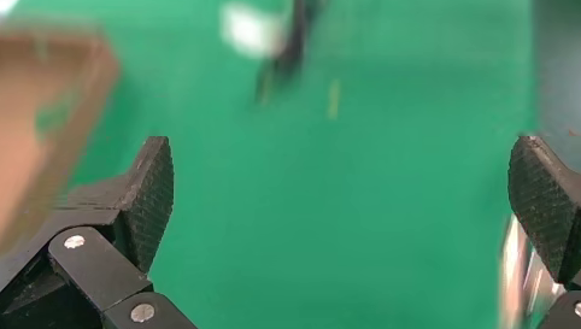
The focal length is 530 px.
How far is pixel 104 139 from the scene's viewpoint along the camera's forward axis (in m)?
0.506

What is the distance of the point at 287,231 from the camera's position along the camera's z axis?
0.442 metres

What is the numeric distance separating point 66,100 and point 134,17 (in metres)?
0.124

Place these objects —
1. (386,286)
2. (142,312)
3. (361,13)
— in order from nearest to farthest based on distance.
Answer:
(142,312) → (386,286) → (361,13)

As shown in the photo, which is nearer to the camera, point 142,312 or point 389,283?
point 142,312

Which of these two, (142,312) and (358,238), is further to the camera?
(358,238)

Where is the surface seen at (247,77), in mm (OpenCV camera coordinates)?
(-43, -88, 526)

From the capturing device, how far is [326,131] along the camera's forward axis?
19.11 inches

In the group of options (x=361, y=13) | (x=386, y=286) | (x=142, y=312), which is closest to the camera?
(x=142, y=312)

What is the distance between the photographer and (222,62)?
21.28 inches

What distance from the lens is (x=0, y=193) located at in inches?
19.20

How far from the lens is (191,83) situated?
1.739 ft

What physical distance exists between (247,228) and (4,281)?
34.6 cm

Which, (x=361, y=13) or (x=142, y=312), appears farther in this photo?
(x=361, y=13)

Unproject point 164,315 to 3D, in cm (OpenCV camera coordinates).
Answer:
(-2.1, 2.5, 9.0)

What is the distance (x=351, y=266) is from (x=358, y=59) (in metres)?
0.214

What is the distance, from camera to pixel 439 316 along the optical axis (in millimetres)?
395

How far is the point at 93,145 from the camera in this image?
0.504m

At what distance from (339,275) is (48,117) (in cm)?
32.5

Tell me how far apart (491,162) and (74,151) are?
378mm

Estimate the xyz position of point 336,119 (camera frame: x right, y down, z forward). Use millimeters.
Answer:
(44, -42, 490)

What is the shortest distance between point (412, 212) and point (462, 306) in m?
0.082

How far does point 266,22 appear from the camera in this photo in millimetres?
561
